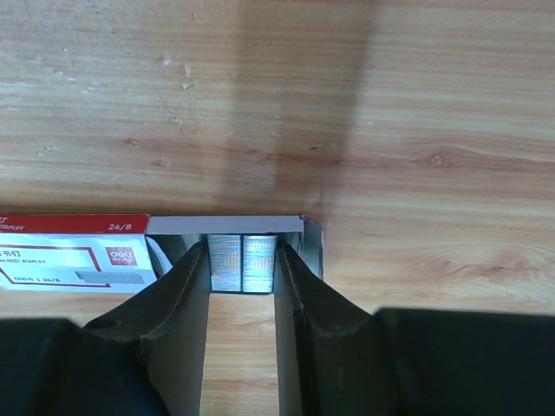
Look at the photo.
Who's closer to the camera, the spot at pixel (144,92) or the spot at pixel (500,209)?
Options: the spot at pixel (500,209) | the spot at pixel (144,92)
the spot at pixel (144,92)
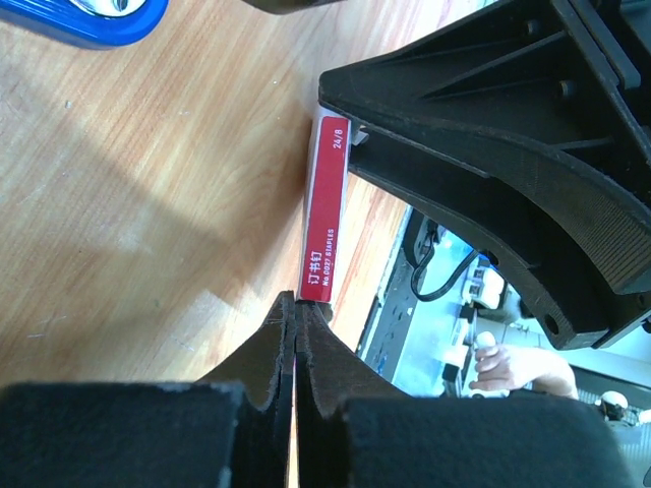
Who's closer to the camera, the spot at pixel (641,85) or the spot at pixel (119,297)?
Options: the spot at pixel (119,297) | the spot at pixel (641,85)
the spot at pixel (119,297)
